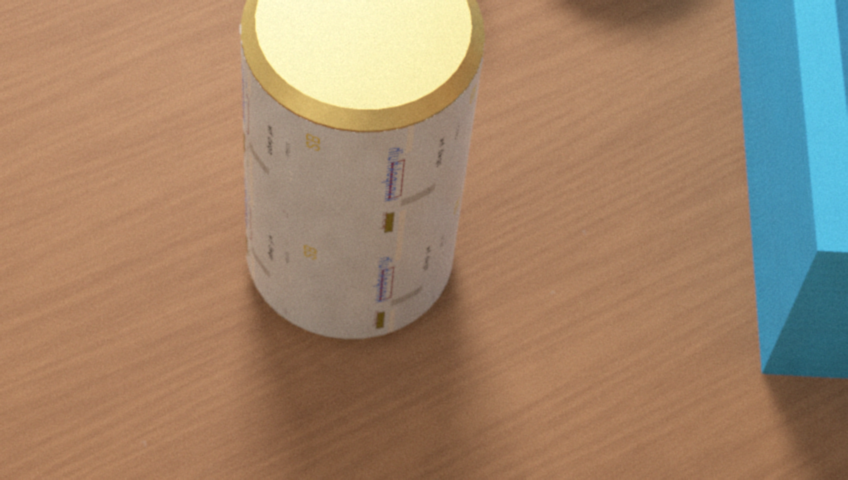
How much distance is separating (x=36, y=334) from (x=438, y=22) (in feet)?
0.564

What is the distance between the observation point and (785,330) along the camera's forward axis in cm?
58.9

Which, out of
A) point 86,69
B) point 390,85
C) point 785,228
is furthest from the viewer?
point 86,69

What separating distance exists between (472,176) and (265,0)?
0.465 ft

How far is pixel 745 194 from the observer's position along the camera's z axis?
0.649 metres

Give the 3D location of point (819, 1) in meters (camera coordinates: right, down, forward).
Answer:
(0.121, -0.073, 0.597)

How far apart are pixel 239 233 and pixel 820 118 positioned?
0.615ft

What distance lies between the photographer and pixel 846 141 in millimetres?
570

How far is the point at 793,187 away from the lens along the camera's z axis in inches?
22.99

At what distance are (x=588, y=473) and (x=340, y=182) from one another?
12.8cm

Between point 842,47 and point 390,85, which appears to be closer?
point 390,85

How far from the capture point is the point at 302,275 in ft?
1.899

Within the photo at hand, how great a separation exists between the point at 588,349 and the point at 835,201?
0.098m

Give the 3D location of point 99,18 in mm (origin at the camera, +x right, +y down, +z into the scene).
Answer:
(-112, -76, 670)

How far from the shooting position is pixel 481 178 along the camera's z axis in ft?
2.118

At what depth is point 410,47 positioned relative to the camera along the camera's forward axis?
0.519 m

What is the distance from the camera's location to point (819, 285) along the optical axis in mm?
566

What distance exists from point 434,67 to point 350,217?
0.054m

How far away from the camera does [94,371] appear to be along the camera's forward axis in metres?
0.599

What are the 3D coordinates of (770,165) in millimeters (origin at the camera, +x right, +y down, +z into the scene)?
(110, -24, 617)

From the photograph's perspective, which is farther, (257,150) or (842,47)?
(842,47)

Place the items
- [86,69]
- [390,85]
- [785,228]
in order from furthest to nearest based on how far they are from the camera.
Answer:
[86,69] > [785,228] > [390,85]
